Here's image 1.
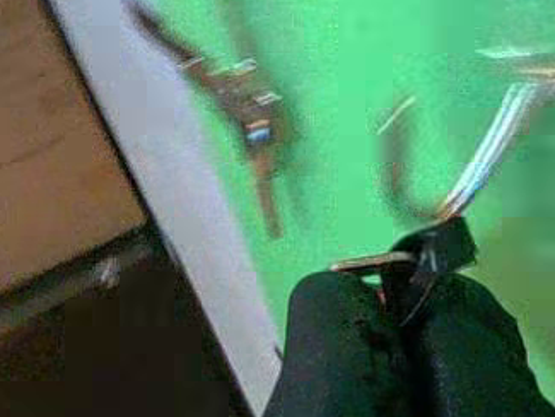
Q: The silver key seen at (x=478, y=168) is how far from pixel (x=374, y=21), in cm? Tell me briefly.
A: That's roughly 3.5 centimetres.
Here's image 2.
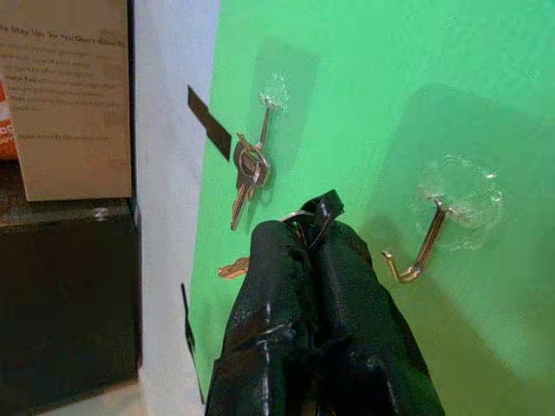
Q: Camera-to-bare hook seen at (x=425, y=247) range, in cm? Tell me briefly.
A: 10.3 centimetres, roughly.
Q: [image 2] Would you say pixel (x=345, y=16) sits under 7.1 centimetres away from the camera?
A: No.
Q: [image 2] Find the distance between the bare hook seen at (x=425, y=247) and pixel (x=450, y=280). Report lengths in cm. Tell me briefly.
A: About 1.1 centimetres, straight-line.
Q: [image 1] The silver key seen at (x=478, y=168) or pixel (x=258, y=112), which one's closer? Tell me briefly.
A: The nearer one is the silver key seen at (x=478, y=168).
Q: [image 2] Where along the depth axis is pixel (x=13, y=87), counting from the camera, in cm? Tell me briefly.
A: Roughly 45.9 centimetres.
